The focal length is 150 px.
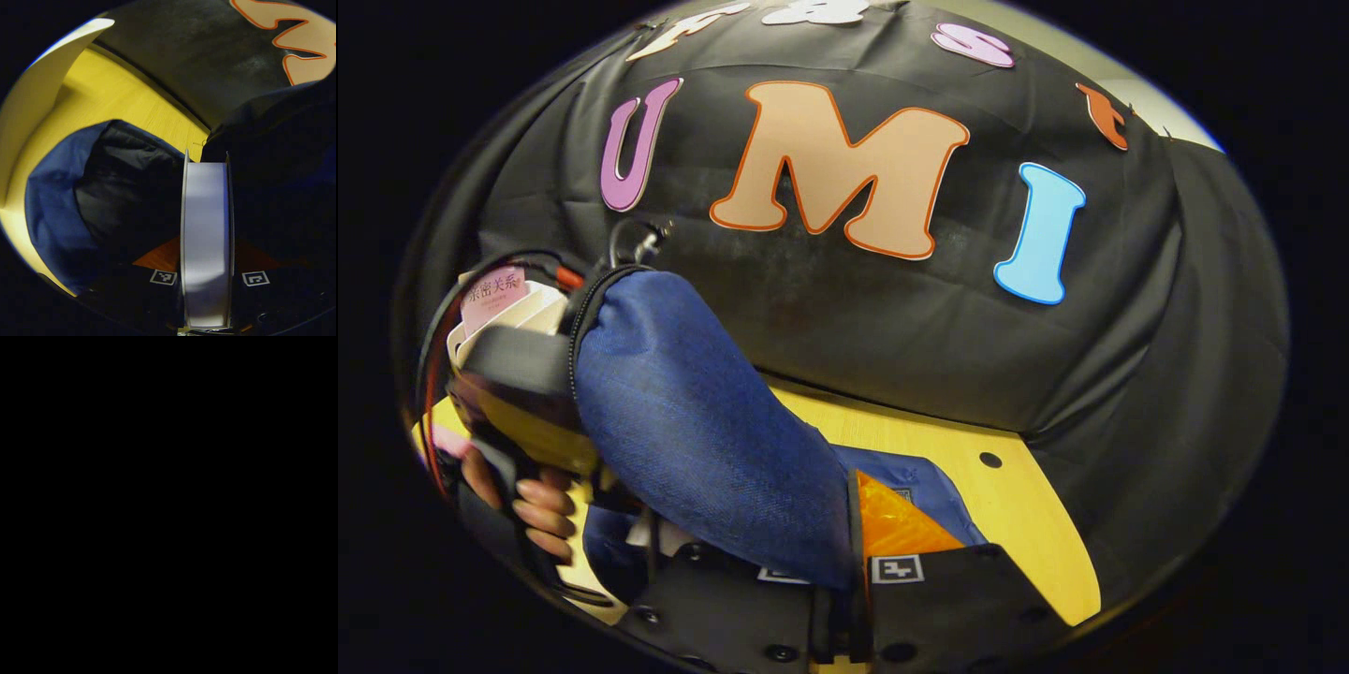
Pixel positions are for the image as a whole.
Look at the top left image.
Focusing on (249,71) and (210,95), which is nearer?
(249,71)

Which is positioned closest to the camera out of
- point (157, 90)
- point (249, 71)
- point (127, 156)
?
point (127, 156)

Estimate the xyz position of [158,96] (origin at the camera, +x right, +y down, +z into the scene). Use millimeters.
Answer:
(-43, -244, 412)

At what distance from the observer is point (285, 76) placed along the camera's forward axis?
0.199 meters

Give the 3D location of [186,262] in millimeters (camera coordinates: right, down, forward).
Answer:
(7, 62, 72)

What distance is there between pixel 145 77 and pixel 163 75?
0.079 m

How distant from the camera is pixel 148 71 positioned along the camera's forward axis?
1.067 feet

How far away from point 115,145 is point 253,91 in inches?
13.51

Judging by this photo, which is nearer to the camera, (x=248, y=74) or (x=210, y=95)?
(x=248, y=74)

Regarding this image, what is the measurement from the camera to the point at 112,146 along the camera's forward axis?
161 millimetres

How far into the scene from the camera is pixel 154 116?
383mm

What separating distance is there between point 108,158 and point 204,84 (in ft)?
1.016

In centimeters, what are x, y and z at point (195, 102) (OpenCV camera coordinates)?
(6.9, -21.4, 38.7)

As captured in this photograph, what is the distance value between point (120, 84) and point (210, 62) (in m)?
0.236

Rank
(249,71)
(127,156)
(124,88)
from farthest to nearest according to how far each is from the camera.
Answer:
(124,88)
(249,71)
(127,156)

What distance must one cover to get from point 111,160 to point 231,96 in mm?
339

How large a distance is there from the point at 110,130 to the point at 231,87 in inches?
12.34

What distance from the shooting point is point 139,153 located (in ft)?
0.562

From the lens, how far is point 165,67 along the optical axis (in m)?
0.296

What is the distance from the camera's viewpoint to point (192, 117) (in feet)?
1.589

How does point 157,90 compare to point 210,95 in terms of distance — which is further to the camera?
point 157,90

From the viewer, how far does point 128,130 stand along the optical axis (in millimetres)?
153

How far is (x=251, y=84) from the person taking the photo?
26.2cm
